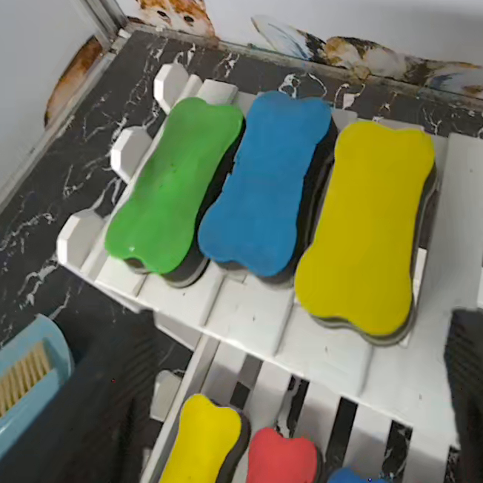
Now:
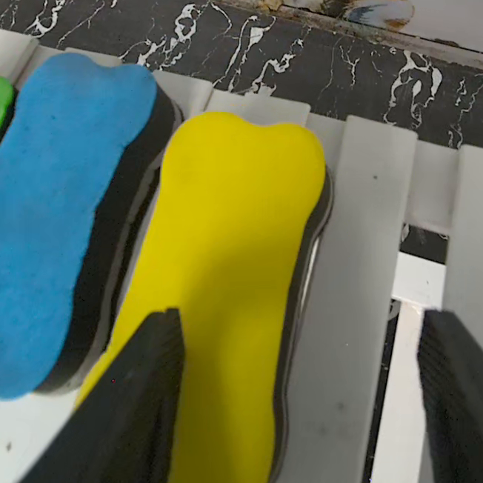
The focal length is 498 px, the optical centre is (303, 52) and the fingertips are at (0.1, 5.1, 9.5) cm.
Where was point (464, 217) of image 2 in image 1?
out of view
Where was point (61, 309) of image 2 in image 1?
[290, 229]
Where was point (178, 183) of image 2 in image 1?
[346, 160]
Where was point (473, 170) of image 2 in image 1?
out of view
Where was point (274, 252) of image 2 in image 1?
[413, 200]
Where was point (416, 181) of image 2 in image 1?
out of view
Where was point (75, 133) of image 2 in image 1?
[285, 136]
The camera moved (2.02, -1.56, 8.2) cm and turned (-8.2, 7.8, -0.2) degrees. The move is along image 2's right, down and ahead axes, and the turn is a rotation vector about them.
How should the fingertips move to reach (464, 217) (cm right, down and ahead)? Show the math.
In image 1: out of view, so can't triangulate
Depth ~ 12.4 cm
Right of the camera ~ 4.0 cm
Down from the camera ~ 3.8 cm
Offset = (right, down, depth) - fingertips = (4.0, 3.8, 12.4) - (0.1, 5.1, 9.5) = (3.9, -1.3, 2.9) cm
Would closing now pinch that exact spot? no
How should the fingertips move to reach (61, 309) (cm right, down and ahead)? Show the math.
In image 1: (290, 229)
Lens distortion: small
Without the rotation = (290, 229) rotated by (8.2, -7.8, 0.2) degrees = (223, 154)
Parallax in x = 223 - 61 = 162 px
Pixels from centre = 223 - 303 = -80 px
Depth = (focal length * move right - pixels from centre * move ahead) / parallax = (498 * 2.02 - (-80) * 8.2) / 162 = (1005.96 - (-656)) / 162 = 1661.96 / 162 = 10.3 cm
Right of the camera ~ -5.0 cm
Down from the camera ~ 4.9 cm
Offset = (right, down, depth) - fingertips = (-5.0, 4.9, 10.3) - (0.1, 5.1, 9.5) = (-5.1, -0.2, 0.8) cm
Would closing now pinch that exact spot? no
